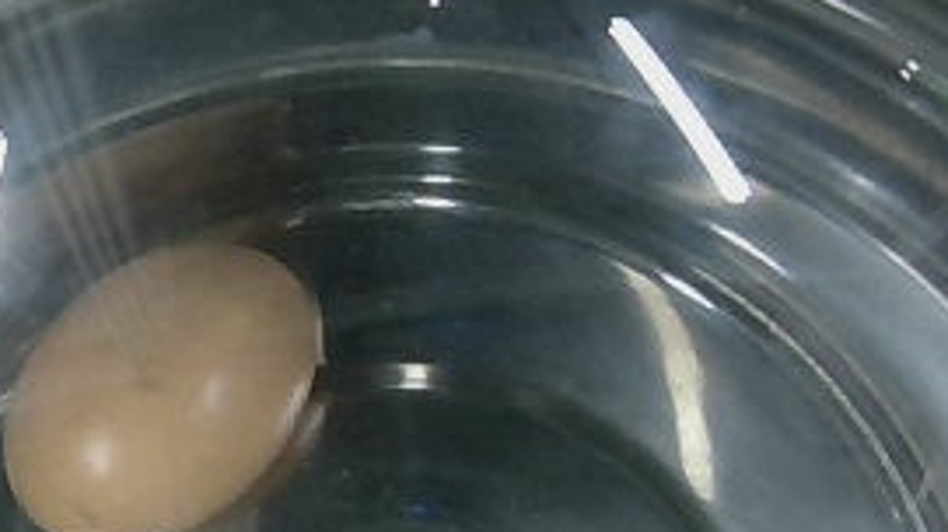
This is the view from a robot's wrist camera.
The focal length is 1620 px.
Find the true width of the tan egg located at <159, 404>. Answer: 5.9 cm
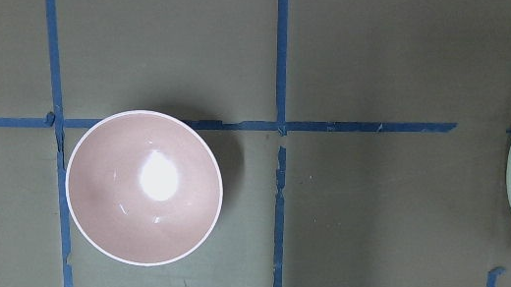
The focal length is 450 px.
Find the true width of the pink bowl. Answer: 14.9 cm
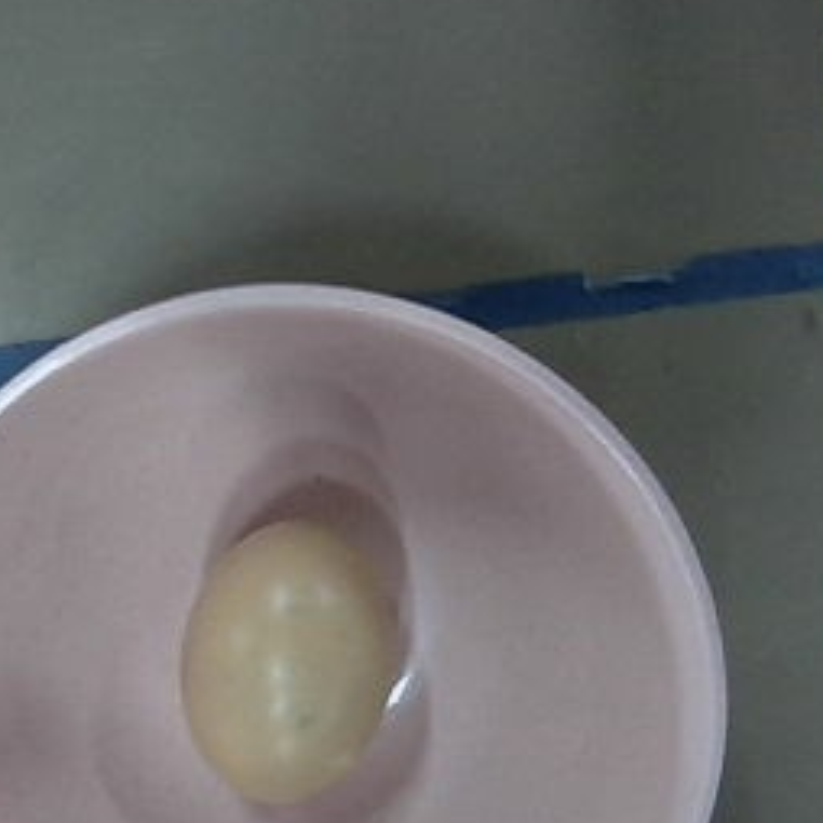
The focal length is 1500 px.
Find the true width of the egg. Answer: 4.3 cm
